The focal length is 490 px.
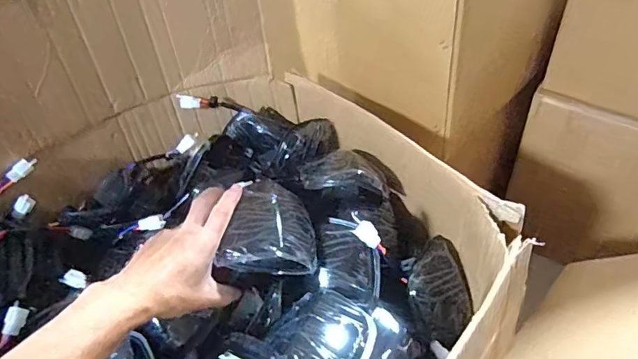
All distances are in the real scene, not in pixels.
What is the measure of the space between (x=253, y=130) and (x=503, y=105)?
1.494 feet

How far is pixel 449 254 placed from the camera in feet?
2.037

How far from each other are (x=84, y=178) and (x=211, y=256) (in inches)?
14.05

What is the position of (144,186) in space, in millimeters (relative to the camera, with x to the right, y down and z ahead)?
(-258, 10, 719)

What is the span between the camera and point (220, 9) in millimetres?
717

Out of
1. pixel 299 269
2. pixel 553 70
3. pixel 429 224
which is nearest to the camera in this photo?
pixel 299 269

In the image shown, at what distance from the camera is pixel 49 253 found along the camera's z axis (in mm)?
641

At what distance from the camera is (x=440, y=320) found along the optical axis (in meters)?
0.583

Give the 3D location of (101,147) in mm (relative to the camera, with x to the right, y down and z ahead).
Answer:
(-330, -49, 738)

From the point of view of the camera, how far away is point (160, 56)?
2.387ft

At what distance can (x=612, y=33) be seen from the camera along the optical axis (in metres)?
0.791

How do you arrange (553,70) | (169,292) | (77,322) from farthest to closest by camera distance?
1. (553,70)
2. (169,292)
3. (77,322)

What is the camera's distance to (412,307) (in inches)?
23.01

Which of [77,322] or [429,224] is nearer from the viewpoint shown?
[77,322]

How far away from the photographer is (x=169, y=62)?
73.6 cm

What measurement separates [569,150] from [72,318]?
88.0 centimetres

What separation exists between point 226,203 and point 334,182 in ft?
0.521

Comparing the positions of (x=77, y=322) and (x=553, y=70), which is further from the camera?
(x=553, y=70)

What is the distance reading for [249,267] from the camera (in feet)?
1.665

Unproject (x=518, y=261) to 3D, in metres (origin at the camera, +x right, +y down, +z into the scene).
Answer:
(0.201, 0.083, 0.489)

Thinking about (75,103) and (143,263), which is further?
(75,103)

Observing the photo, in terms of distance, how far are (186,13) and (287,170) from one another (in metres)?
0.271

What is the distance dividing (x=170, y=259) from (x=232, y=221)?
0.086 meters
